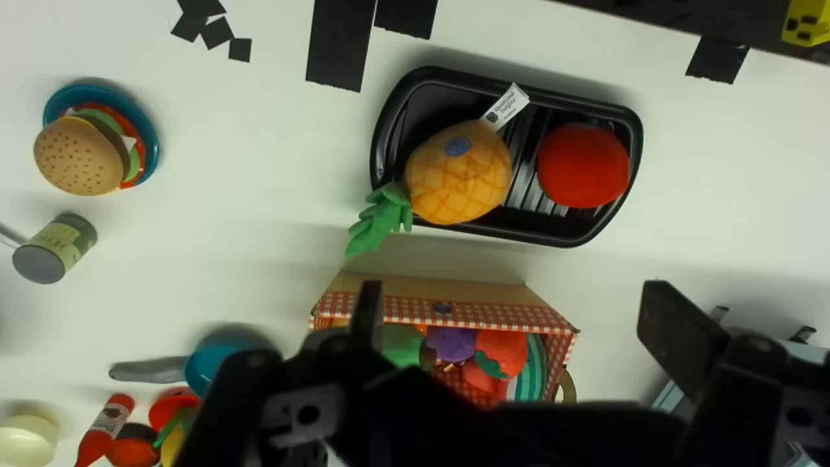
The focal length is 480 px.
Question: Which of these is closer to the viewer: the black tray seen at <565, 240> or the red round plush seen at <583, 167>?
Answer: the red round plush

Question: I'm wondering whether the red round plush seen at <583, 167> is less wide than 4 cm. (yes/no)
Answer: no

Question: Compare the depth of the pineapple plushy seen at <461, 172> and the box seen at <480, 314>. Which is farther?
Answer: the box

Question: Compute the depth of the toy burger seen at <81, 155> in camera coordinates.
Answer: roughly 39.1 cm

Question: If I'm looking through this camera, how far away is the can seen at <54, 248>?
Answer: roughly 44.9 cm

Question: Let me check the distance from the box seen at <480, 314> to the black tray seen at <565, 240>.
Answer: roughly 12.2 cm

